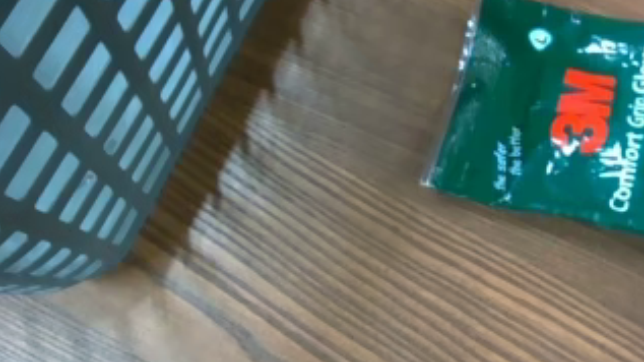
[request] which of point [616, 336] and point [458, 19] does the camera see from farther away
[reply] Point [458, 19] lies farther out.
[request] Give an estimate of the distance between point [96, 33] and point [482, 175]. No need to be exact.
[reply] Close to 23 centimeters.
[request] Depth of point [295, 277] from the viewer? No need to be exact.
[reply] About 38 centimeters from the camera.
